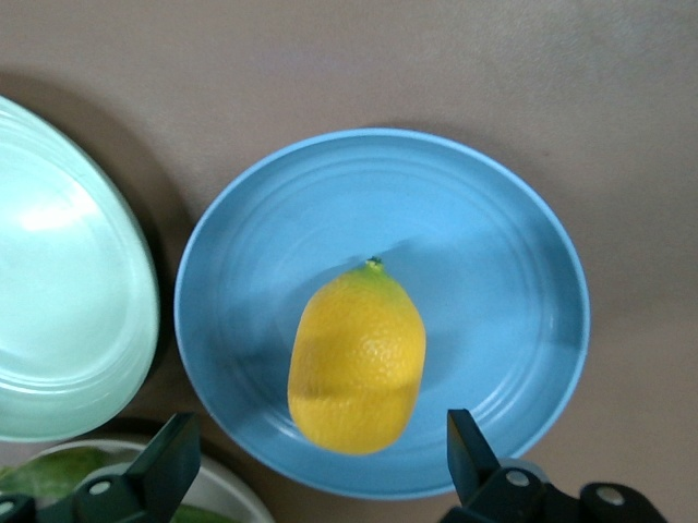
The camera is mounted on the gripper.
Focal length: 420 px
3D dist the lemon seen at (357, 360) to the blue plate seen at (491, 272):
8 cm
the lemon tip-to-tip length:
8 cm
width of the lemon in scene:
6 cm
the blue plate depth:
20 cm
